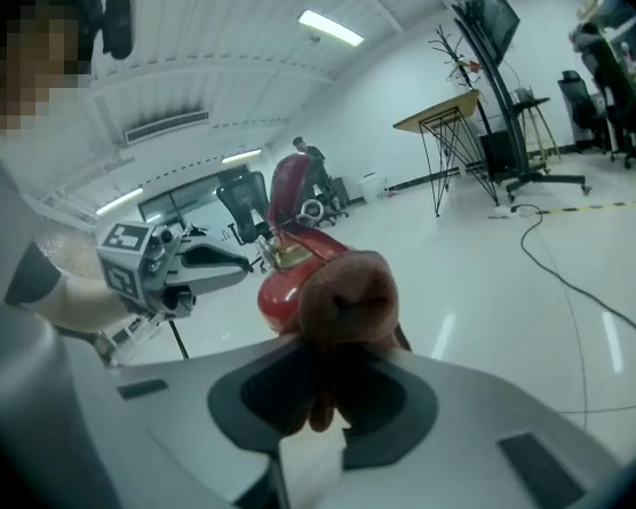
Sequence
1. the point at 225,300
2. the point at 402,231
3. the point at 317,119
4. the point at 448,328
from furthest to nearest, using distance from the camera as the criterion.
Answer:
1. the point at 317,119
2. the point at 225,300
3. the point at 402,231
4. the point at 448,328

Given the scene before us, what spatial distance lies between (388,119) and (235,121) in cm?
330.6

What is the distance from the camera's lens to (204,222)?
441.0 cm

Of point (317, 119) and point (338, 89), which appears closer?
point (338, 89)

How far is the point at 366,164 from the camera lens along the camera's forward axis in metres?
3.332

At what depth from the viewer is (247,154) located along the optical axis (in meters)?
4.232

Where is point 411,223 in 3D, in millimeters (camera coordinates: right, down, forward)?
(754, -247, 1268)

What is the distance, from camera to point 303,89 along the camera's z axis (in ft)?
9.492

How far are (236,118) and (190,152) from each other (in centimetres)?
144.2

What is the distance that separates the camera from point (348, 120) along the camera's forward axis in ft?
9.944

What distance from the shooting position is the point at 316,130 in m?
3.666

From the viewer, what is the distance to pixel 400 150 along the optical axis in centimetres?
270.8

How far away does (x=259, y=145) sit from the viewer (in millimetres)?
4896

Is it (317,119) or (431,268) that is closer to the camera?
(431,268)

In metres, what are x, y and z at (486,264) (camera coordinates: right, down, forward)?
(0.651, 0.049, 0.498)

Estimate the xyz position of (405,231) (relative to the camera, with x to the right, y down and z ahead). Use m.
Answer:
(0.647, -0.166, 1.174)

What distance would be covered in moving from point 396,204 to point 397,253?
1.491m

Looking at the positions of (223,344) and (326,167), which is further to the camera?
(326,167)

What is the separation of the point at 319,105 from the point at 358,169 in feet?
6.019

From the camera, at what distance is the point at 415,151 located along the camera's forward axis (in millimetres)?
2535

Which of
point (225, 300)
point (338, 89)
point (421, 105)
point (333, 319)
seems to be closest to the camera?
point (333, 319)

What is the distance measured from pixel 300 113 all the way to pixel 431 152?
3.376m

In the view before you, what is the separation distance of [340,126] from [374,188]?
5.566ft
